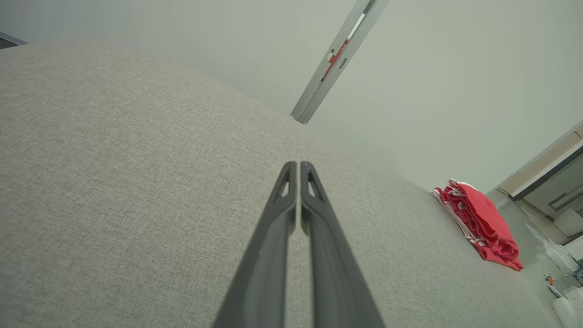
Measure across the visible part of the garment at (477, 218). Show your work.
Actual size ≈ 26.8 cm
Opposite edges: (449, 181), (518, 271)
Apparent size = sqrt((518 - 449)^2 + (271 - 181)^2) = 113 px
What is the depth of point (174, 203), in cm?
20.4
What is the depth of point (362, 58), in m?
0.706
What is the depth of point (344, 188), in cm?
35.7
